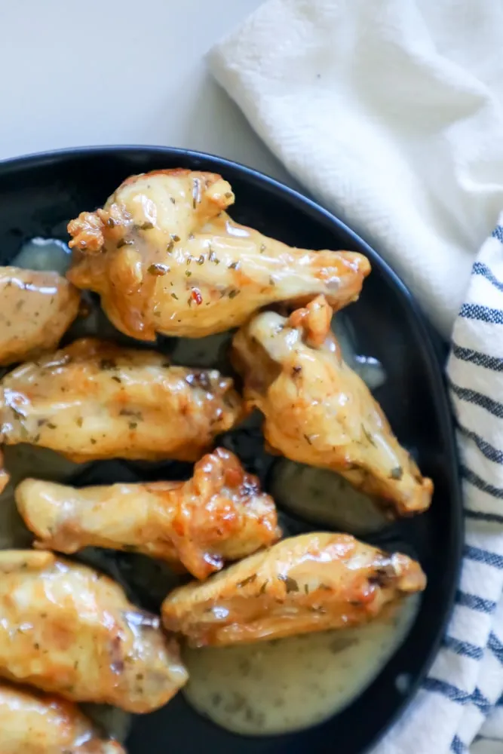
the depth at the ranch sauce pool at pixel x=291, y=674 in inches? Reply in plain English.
The ranch sauce pool at pixel x=291, y=674 is at a depth of 14.7 inches.
